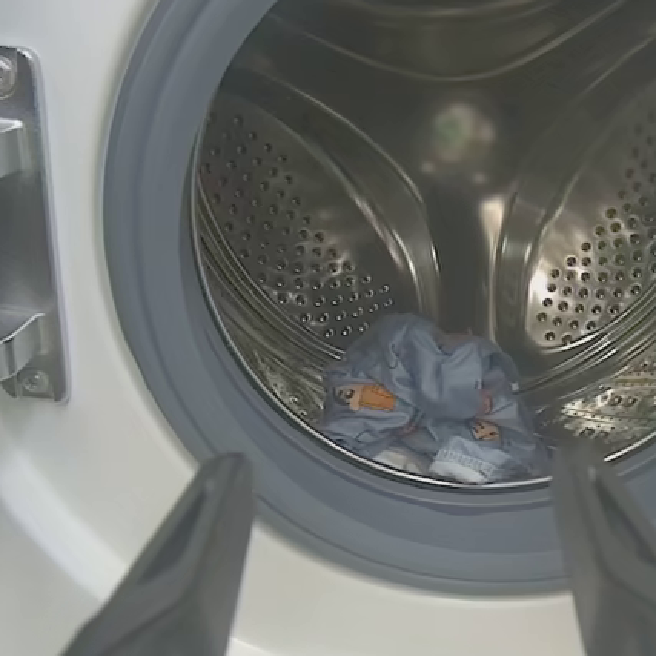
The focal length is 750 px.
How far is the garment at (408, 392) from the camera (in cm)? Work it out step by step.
Actual size ≈ 15.1 cm
Edge pixels: (332, 367), (536, 435)
Size in the image = √((536 - 332)² + (435 - 367)²) = 215 px
Depth = focal length × actual size / size in the image = 750 × 15.1 / 215 = 52.7 cm
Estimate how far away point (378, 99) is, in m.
0.60
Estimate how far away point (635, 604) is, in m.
0.07
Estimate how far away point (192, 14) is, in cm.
25.5
